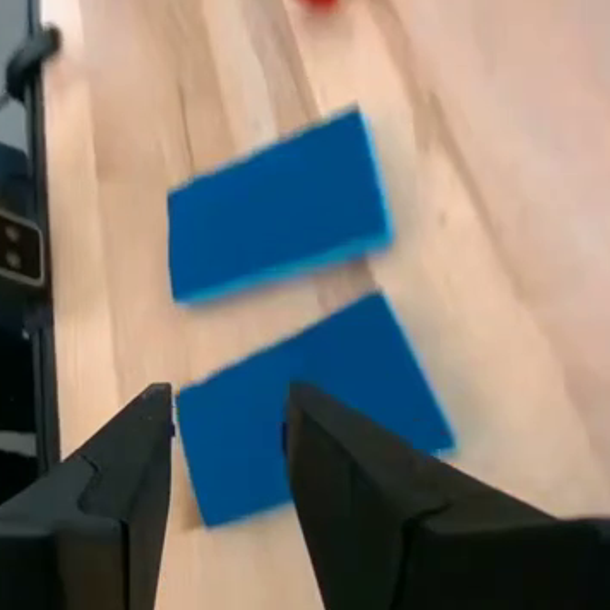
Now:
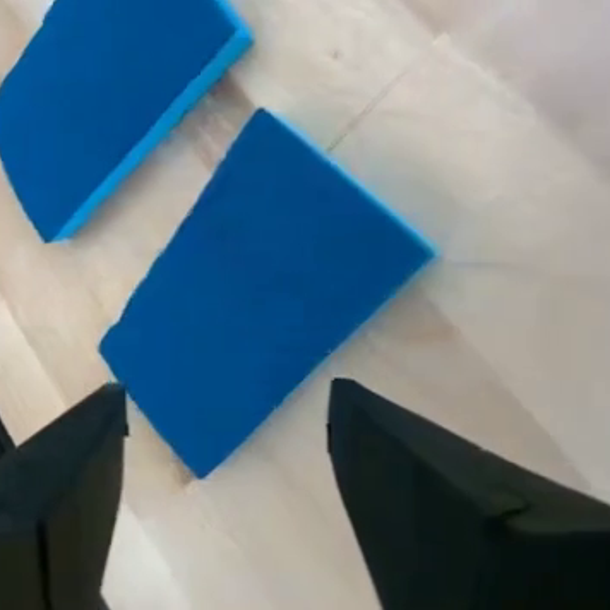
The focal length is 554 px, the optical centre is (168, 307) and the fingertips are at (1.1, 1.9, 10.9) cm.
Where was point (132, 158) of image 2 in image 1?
[269, 275]
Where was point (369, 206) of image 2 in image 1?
[425, 391]
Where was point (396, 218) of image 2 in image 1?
[440, 407]
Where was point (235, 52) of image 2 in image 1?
[378, 245]
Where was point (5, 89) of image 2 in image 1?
[199, 184]
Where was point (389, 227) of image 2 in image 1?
[431, 409]
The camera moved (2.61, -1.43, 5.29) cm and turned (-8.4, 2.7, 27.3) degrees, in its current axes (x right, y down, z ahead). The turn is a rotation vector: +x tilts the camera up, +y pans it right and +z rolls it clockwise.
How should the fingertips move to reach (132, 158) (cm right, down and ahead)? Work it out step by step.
Match in image 1: (269, 275)
Lens distortion: small
Without the rotation = (269, 275) rotated by (8.4, -2.7, -27.3) degrees = (200, 158)
Parallax in x = 200 − 132 = 68 px
Pixels from centre = 200 − 168 = 32 px
Depth = (focal length × move right − pixels from centre × move ahead) ÷ parallax = (554 × 2.61 − 32 × 5.29) ÷ 68 = (1445.94 − 169.28) ÷ 68 = 1276.66 ÷ 68 = 18.8 cm
Right of the camera = (x − centre x) × depth ÷ focal length = (132 − 168) × 18.8 ÷ 554 = -1.2 cm
Down from the camera = (y − centre y) × depth ÷ focal length = (158 − 307) × 18.8 ÷ 554 = -5.1 cm
From the fingertips = (right, down, depth) − fingertips = (-1.2, -5.1, 18.8) − (1.1, 1.9, 10.9) = (-2.3, -7.0, 7.9) cm
Would the fingertips close on that exact spot? no
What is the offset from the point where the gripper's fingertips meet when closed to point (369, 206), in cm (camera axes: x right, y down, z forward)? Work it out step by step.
Match in image 1: (425, 391)
Lens distortion: small, but the parallax is too slight for a reliable depth
Depth by eye ≈ 14.2 cm
Right of the camera = (x − centre x) × depth ÷ focal length = (369 − 168) × 14.2 ÷ 554 = 5.2 cm
Down from the camera = (y − centre y) × depth ÷ focal length = (206 − 307) × 14.2 ÷ 554 = -2.6 cm
From the fingertips = (right, down, depth) − fingertips = (5.2, -2.6, 14.2) − (1.1, 1.9, 10.9) = (4.1, -4.5, 3.3) cm
Would the fingertips close on that exact spot? no
